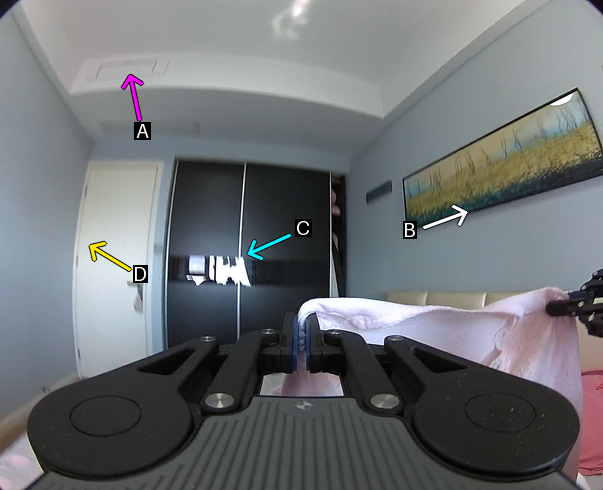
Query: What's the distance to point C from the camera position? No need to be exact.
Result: 2.5 m
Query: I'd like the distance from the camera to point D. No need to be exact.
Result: 2.0 m
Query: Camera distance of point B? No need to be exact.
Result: 1.3 m
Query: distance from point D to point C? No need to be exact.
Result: 1.5 m
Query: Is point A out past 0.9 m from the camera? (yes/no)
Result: yes
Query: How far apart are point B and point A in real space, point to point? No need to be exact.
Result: 2.4 m
